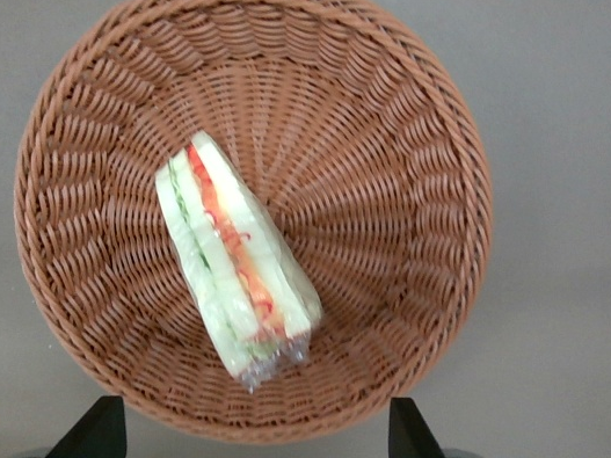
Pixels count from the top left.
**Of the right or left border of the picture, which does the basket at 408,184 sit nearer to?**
Right

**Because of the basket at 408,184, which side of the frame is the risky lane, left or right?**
Right

